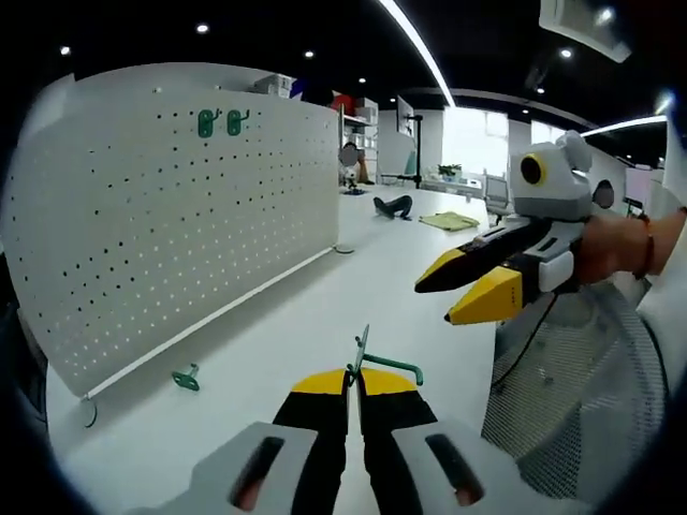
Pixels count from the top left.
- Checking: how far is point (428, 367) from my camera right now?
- 25.9 centimeters
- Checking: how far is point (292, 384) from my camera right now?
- 23.9 centimeters
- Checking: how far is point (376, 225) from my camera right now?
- 81.9 centimeters
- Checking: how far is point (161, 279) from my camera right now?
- 24.4 centimeters
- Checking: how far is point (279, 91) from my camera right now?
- 217.7 centimeters
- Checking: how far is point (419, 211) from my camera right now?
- 104.8 centimeters
